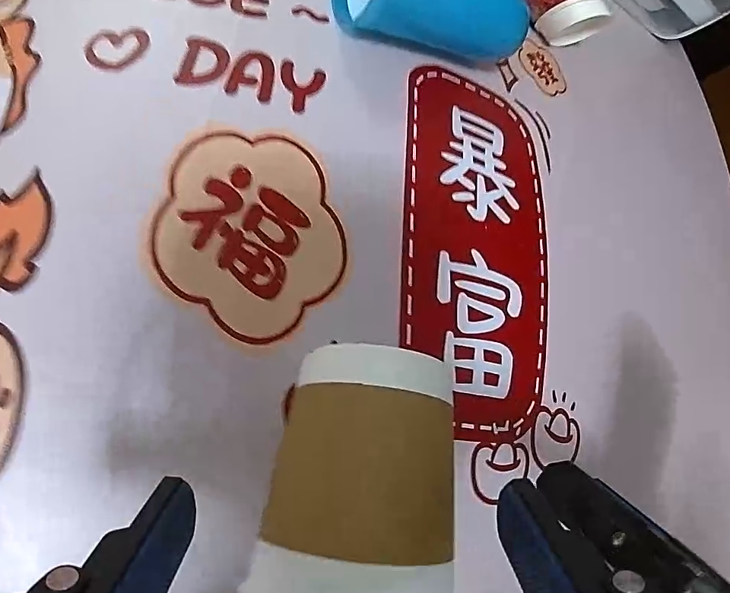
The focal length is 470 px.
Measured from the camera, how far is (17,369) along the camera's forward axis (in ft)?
0.439

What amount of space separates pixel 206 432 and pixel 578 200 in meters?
0.271

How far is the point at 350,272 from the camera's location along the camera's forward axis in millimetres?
203

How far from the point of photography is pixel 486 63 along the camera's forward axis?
0.284 metres

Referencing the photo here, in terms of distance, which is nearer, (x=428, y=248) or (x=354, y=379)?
(x=354, y=379)

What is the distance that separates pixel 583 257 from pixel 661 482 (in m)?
0.189

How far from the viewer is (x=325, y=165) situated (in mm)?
209

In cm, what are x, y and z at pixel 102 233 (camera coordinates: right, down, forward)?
(-10.0, -2.7, 15.9)

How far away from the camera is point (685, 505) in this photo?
1.010 feet

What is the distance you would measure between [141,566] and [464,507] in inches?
6.60

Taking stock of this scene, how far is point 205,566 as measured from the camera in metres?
0.148

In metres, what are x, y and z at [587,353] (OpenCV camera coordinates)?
(0.138, 0.032, 0.265)

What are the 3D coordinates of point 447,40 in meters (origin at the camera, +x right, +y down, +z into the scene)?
(0.047, -0.146, 0.233)

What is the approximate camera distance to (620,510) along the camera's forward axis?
13.1 cm

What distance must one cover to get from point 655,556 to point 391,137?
21.5 cm

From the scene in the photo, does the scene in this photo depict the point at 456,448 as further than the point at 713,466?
No

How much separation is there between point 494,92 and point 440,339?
175 mm

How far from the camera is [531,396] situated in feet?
0.775

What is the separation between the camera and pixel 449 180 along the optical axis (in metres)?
0.241

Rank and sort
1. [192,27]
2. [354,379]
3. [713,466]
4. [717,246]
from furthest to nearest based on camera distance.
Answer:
[717,246] → [713,466] → [192,27] → [354,379]

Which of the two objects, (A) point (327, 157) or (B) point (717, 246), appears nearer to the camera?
(A) point (327, 157)

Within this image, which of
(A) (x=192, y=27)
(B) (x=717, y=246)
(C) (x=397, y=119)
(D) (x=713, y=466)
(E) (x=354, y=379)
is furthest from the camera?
(B) (x=717, y=246)
